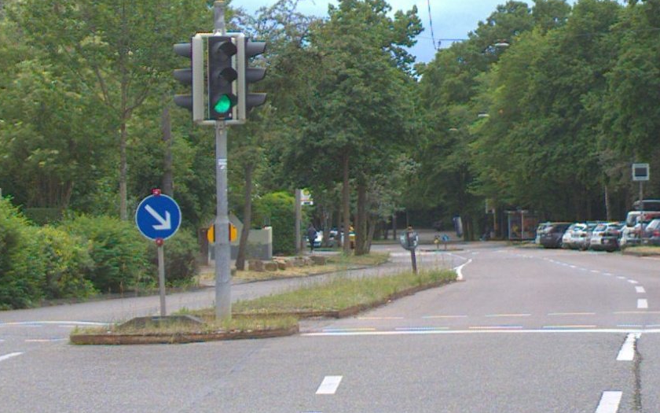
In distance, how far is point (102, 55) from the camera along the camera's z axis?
49041mm

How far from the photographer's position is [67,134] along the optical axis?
58.2 meters

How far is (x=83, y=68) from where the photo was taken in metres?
59.8

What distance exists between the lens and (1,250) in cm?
3669

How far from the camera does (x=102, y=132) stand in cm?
4938

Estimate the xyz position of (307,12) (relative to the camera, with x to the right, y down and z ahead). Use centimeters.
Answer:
(-55, -472, 6607)

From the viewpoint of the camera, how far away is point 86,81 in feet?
162

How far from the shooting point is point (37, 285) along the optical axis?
125 ft

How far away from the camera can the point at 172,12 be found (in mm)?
47938

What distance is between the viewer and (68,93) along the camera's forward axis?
190 ft
